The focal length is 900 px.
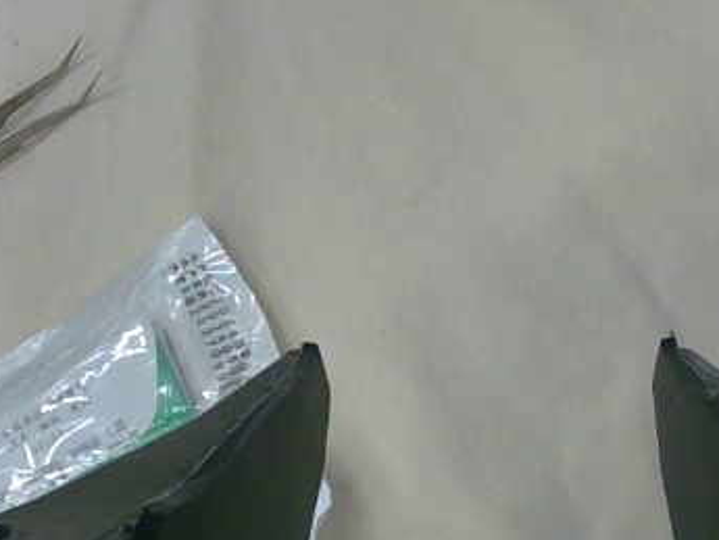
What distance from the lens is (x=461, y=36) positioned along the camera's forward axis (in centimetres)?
27.2

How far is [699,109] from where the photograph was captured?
253 mm

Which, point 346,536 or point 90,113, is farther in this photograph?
point 90,113

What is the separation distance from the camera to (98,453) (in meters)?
0.263

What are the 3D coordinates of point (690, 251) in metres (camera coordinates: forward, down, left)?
(0.246, -0.005, -0.095)

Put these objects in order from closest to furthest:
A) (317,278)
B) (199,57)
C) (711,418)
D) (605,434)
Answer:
(711,418) → (605,434) → (317,278) → (199,57)

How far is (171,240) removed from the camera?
0.907ft

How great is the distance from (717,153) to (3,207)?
0.704 ft

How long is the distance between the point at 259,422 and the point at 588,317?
0.158 m

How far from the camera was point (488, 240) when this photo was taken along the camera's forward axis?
25.8cm

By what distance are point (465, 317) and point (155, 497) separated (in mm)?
174

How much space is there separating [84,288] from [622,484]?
16.6 centimetres

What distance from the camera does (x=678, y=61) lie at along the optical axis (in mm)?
257

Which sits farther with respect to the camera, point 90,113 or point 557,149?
point 90,113

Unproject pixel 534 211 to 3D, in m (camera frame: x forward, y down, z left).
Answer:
(0.257, -0.017, -0.051)

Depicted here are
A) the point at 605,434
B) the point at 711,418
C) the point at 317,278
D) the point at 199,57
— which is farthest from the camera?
the point at 199,57

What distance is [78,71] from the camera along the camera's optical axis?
295 mm

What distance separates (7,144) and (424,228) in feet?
0.433

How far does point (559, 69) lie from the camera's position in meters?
0.264

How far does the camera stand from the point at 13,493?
26.7 centimetres

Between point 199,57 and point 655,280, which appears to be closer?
point 655,280

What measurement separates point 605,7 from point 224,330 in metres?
0.148

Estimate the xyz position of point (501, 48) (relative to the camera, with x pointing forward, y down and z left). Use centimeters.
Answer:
(26.9, -6.7, -4.3)
